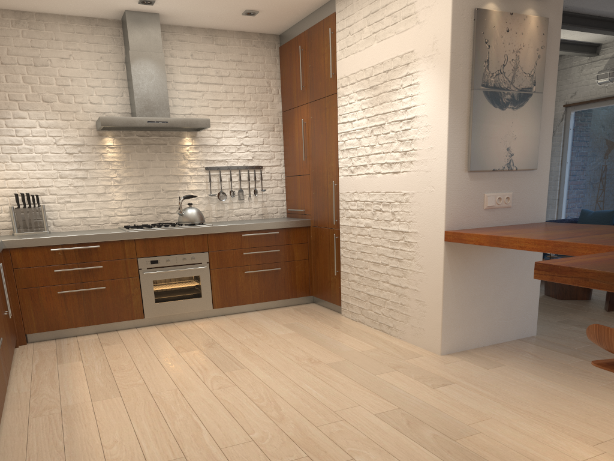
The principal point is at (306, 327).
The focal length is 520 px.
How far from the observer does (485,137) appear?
11.8 feet

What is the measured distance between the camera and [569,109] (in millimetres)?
8014

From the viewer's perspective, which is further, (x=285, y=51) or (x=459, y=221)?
(x=285, y=51)

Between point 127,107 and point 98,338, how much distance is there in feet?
7.45

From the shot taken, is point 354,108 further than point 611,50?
No

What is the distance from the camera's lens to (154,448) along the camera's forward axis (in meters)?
2.65

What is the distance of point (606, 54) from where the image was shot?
735cm

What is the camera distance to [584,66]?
7666 mm

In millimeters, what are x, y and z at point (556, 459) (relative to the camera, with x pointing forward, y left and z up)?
(2409, -1151, -605)

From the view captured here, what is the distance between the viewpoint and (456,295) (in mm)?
3834

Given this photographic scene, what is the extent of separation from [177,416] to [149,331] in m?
2.05

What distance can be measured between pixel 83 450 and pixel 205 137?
3.82 metres

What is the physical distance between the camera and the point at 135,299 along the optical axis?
492cm

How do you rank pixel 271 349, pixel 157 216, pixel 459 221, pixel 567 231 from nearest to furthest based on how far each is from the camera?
pixel 567 231 < pixel 459 221 < pixel 271 349 < pixel 157 216

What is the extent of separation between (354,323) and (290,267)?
107 cm

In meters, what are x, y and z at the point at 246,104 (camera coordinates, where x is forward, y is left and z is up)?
(5.56, 0.65, 2.38)

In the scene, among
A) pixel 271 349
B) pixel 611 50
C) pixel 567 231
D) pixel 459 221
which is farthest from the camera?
pixel 611 50

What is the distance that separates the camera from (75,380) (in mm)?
3670

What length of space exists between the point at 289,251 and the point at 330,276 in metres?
0.55

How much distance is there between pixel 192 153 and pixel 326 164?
4.76 feet

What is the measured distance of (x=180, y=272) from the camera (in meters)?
5.05

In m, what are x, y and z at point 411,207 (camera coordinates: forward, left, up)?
(3.95, -0.79, 0.91)

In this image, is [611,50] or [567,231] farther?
[611,50]
